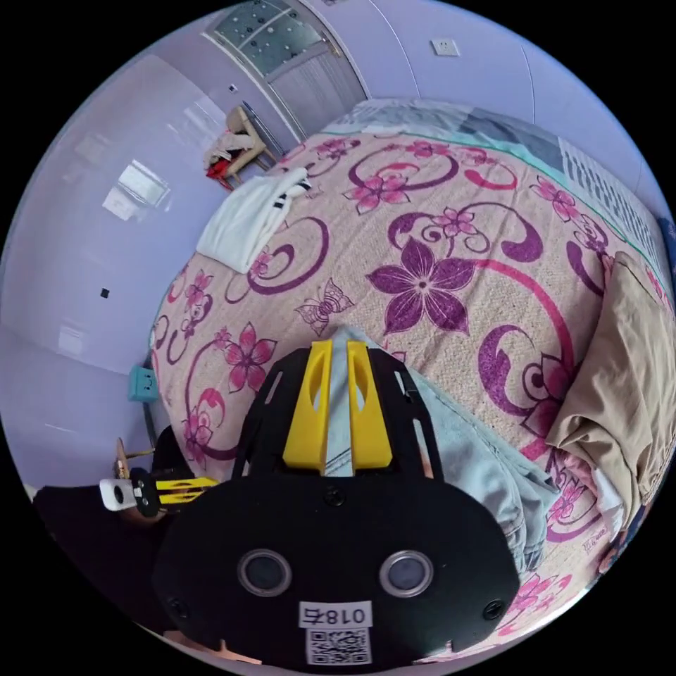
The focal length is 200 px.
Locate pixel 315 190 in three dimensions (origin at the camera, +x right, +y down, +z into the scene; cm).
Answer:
(-5.3, -37.9, 40.6)

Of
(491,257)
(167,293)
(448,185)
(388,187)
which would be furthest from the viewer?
(167,293)

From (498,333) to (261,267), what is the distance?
43.8 centimetres

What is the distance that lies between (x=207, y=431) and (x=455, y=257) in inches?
20.97

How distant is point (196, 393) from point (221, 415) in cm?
10.2

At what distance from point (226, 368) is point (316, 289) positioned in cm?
22.9

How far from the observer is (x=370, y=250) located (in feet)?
0.987

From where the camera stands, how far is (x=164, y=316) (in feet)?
1.770

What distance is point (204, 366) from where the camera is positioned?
0.378m

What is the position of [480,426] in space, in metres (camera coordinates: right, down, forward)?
(0.162, 0.093, 0.180)

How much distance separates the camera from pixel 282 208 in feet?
1.309

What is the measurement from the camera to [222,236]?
0.437 meters

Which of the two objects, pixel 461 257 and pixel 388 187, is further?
pixel 388 187

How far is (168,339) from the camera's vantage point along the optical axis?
1.579ft

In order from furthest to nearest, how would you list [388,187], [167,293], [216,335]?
1. [167,293]
2. [216,335]
3. [388,187]

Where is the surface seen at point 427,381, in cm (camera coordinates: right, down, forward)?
(10.6, 4.3, 21.7)

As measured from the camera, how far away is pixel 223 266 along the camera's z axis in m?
0.464

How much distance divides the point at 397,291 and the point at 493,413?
0.201 meters

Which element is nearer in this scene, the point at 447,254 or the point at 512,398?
the point at 512,398

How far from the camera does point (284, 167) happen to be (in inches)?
20.20

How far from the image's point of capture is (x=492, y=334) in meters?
0.200

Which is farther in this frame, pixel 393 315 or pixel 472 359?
pixel 393 315

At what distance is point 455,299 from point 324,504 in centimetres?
26.4
